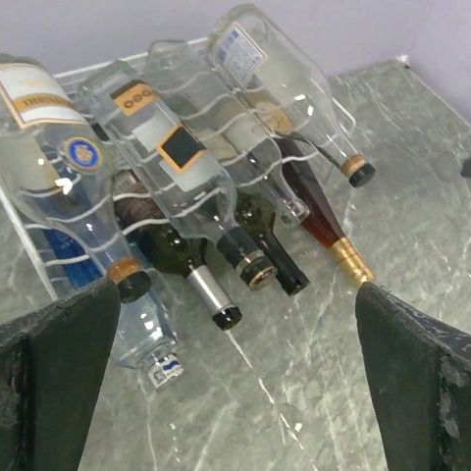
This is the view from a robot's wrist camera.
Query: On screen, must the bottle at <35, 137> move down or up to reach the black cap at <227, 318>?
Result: Down.
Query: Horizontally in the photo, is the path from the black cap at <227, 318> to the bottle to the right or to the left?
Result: Left.
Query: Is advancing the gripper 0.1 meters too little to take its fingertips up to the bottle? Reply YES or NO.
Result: YES.
